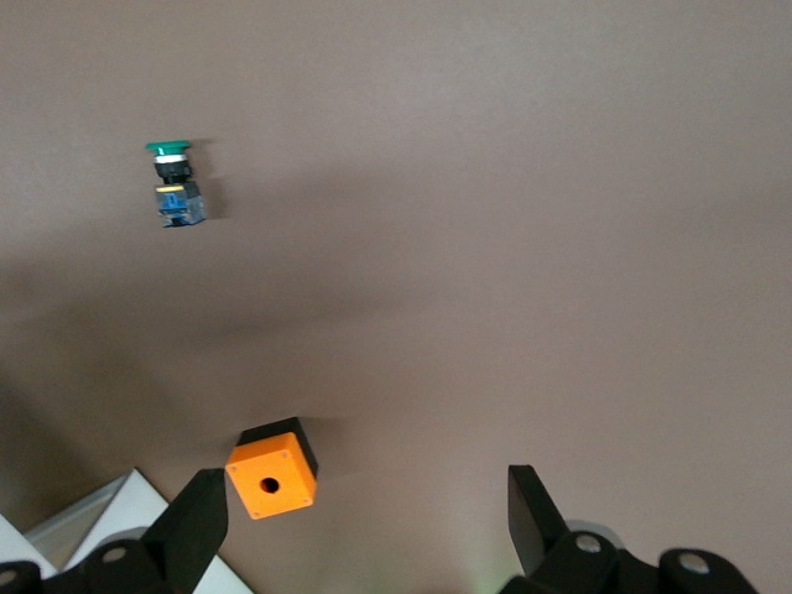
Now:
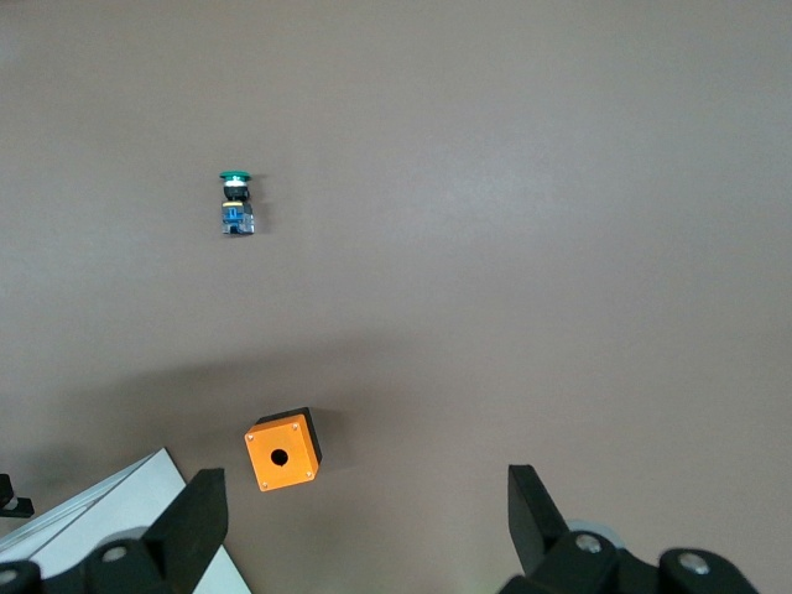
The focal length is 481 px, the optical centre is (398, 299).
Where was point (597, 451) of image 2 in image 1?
[623, 441]
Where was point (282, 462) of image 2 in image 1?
[274, 489]
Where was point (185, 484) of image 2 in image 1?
[166, 503]
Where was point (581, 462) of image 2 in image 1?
[605, 453]
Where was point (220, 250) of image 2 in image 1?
[164, 246]
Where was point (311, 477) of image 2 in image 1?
[308, 501]
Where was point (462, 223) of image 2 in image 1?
[475, 194]
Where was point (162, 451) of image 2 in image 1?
[135, 471]
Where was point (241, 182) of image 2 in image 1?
[178, 156]
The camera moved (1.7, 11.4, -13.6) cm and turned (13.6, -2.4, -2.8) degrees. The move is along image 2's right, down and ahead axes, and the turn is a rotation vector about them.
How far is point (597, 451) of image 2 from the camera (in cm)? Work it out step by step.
Same point in image 1: (623, 441)
Lens distortion: small
Corrected for the turn = (623, 441) rotated by (-13.6, 2.4, 2.8) degrees = (664, 596)
Shift in y = 596 - 451 = 145 px
Pixels from centre = 596 - 299 = 297 px
Depth = (focal length × move down - pixels from centre × move ahead) / shift = (481 × 11.4 - 297 × (-13.6)) / 145 = (5483.4 - (-4039.2)) / 145 = 9522.6 / 145 = 65.7 cm
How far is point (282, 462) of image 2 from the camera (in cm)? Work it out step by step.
Same point in image 1: (274, 489)
Lens distortion: small
Corrected for the turn = (274, 489) rotated by (-13.6, 2.4, 2.8) degrees = (267, 627)
Shift in y = 627 - 462 = 165 px
Pixels from centre = 627 - 299 = 328 px
Depth = (focal length × move down - pixels from centre × move ahead) / shift = (481 × 11.4 - 328 × (-13.6)) / 165 = (5483.4 - (-4460.8)) / 165 = 9944.2 / 165 = 60.3 cm
